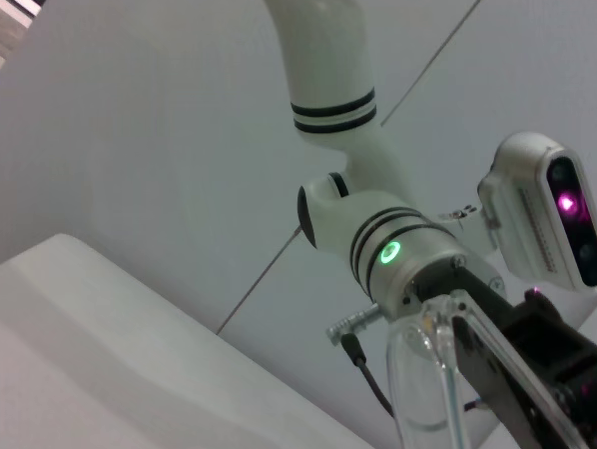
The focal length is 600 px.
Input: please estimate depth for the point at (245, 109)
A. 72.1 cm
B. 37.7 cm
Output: A
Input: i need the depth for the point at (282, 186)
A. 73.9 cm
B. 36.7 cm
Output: A
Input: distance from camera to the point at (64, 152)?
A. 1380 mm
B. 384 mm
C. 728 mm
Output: C
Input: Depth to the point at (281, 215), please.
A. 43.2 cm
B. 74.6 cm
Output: B
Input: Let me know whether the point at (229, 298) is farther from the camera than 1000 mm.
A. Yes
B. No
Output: B
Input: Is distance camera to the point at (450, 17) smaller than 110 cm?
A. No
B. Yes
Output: B
